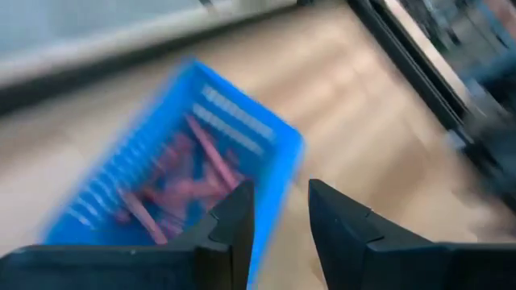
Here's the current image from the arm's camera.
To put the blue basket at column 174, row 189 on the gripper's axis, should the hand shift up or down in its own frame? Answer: down
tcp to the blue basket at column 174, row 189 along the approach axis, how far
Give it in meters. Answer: ~0.089 m
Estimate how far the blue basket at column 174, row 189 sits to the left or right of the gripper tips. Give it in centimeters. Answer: 7.9 cm to the left
